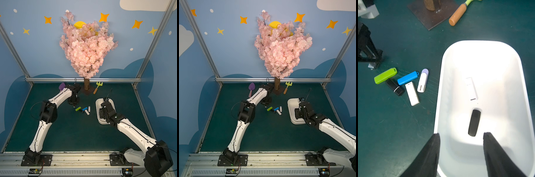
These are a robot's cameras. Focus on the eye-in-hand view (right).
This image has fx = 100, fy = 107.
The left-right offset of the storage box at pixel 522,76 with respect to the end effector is 13 cm to the right.
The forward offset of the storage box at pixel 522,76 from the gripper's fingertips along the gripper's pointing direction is 13 cm.
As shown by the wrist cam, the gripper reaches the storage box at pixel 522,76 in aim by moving up.
